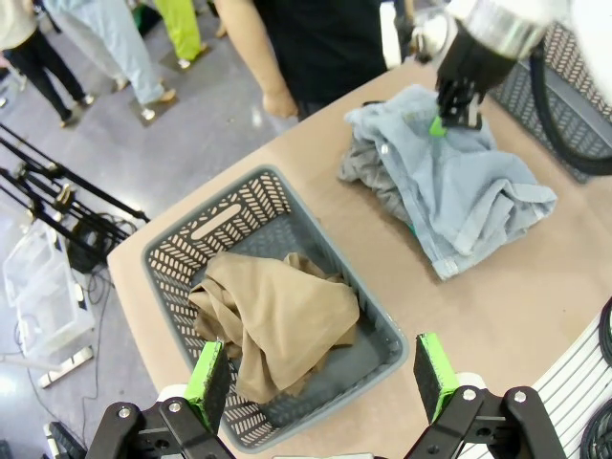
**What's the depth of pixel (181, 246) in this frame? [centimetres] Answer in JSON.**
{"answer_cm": 47.4}

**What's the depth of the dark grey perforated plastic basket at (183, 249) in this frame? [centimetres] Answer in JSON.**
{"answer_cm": 48.0}

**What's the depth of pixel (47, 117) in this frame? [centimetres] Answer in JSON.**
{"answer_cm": 234.8}

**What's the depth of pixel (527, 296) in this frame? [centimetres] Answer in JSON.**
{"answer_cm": 43.4}

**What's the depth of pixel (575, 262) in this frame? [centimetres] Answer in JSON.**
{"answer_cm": 43.1}

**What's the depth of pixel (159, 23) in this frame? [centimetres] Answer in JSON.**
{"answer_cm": 241.4}

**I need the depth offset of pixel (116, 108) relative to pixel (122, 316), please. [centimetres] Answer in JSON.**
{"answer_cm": 58.2}

